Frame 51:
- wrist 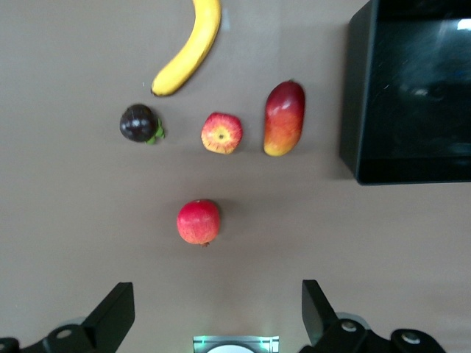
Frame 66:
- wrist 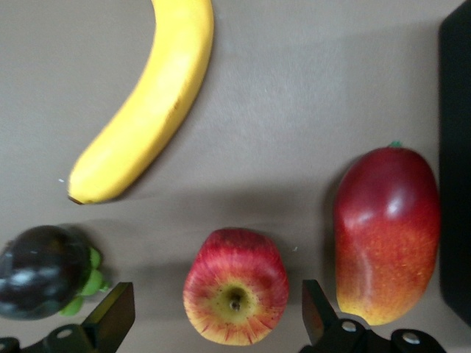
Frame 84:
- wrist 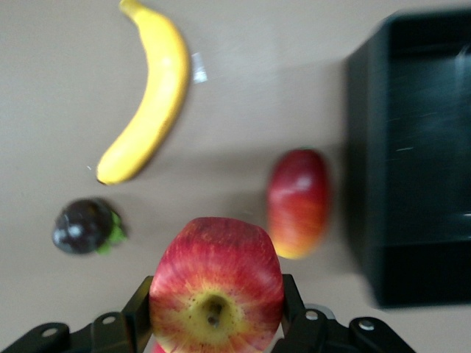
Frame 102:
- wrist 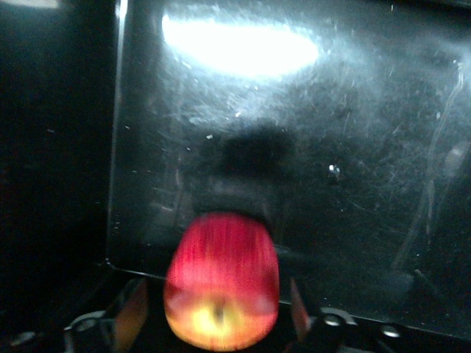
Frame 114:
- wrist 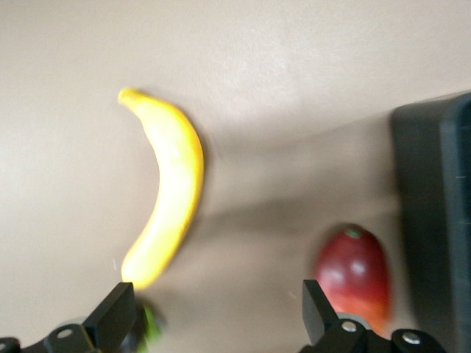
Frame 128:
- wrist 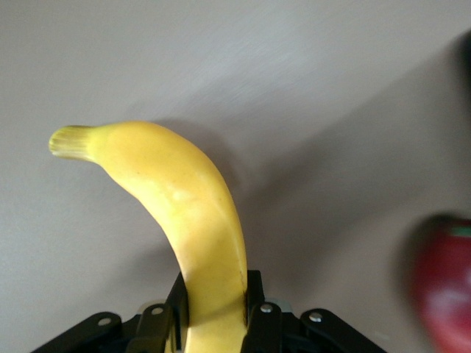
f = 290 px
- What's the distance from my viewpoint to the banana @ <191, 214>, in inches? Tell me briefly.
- Estimated at 5.1 inches.
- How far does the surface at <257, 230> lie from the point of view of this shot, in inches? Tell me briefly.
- The surface at <257, 230> sits about 7.3 inches away.
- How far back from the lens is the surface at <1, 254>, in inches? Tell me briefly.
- About 7.4 inches from the camera.
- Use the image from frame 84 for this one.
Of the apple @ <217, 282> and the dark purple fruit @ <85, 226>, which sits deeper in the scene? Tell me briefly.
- The dark purple fruit.
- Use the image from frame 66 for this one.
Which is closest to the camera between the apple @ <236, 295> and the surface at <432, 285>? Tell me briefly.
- The apple @ <236, 295> sits closer.
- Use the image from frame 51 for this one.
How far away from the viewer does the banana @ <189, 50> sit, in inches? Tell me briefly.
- Looks like 16.6 inches.
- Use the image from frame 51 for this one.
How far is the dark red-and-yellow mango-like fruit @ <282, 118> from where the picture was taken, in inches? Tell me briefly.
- Roughly 17.2 inches.
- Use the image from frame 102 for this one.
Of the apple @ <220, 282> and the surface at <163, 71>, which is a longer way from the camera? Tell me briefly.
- The farther one is the surface at <163, 71>.
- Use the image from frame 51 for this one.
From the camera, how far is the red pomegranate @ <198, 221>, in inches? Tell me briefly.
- Roughly 19.2 inches from the viewpoint.
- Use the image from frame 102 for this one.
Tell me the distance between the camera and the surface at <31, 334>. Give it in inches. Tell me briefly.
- Approximately 4.0 inches.
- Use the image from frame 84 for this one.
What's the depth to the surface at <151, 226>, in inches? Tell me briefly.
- I'd say 13.5 inches.
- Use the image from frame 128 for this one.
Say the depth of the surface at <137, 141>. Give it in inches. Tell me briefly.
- Looks like 5.2 inches.
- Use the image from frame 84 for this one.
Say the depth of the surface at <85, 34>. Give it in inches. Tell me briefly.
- That's 11.6 inches.
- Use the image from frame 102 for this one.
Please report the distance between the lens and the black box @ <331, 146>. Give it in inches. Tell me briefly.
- Approximately 7.3 inches.
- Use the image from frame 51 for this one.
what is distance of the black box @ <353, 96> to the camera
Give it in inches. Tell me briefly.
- The camera is 16.6 inches from the black box @ <353, 96>.
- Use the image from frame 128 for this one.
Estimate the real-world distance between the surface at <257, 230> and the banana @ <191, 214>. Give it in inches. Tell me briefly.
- Roughly 2.6 inches in a straight line.
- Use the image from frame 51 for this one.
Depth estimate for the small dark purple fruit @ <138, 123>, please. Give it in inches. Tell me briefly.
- It's about 17.5 inches away.
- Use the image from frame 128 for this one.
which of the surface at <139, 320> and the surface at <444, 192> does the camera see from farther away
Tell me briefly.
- I think the surface at <444, 192>.
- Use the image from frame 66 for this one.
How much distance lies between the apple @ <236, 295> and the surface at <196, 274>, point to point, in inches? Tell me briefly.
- Best guess: 1.0 inches.
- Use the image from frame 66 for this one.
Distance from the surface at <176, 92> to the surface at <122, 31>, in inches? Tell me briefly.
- It comes to 3.1 inches.
